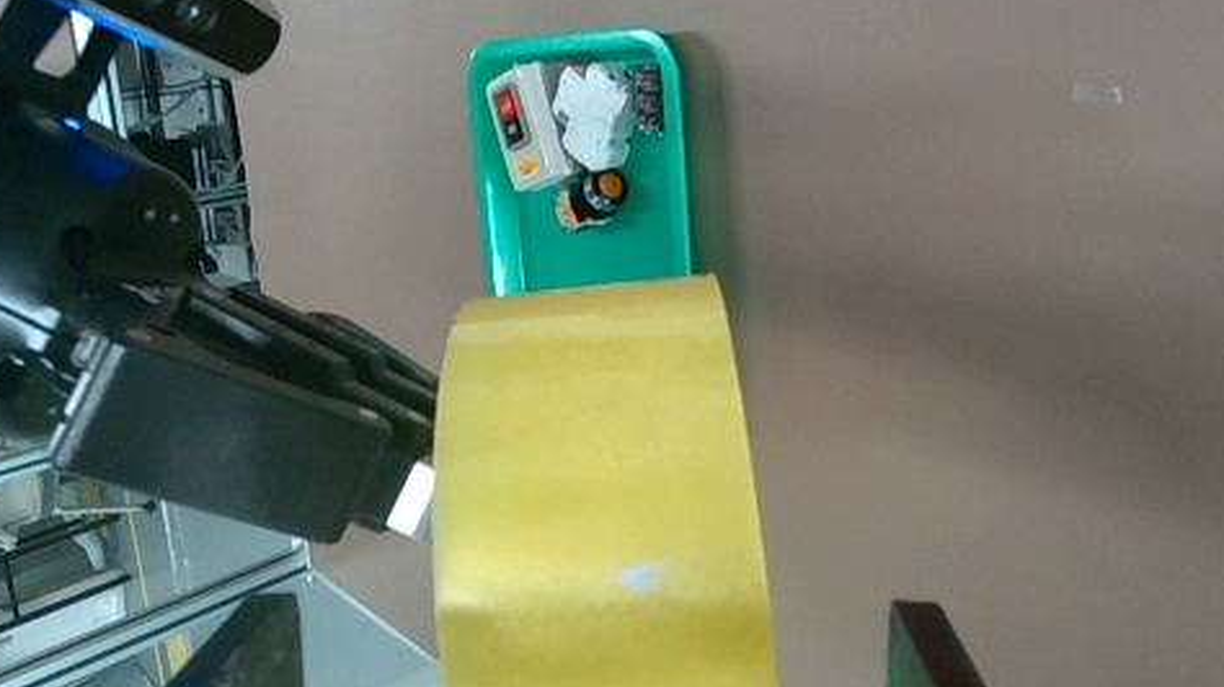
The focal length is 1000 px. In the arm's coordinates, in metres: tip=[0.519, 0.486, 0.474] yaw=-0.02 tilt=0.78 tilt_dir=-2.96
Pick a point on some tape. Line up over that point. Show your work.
Tape: at (600, 569)
Going straight down, the gripper lands at: (604, 623)
Gap right in the picture ≈ 0.000 m
Gap up in the picture ≈ 0.010 m
Picture right, in the arm's axes = (cos(yaw), sin(yaw)) = (cos(-0.02), sin(-0.02)) = (1.000, -0.020)
Picture up, in the arm's axes = (-sin(yaw), cos(yaw)) = (0.020, 1.000)
Move = gap right · picture right + gap up · picture up = 0.000 · (1.000, -0.020) + 0.010 · (0.020, 1.000) = (0.000, 0.010) m
Target = tip + move = (0.519, 0.486) + (0.000, 0.010) = (0.519, 0.496) m
Length of the move = √(0.000² + 0.010²) = 0.010 m
Lined up before the move (within 0.02 m)? 0.010 < 0.02, so yes
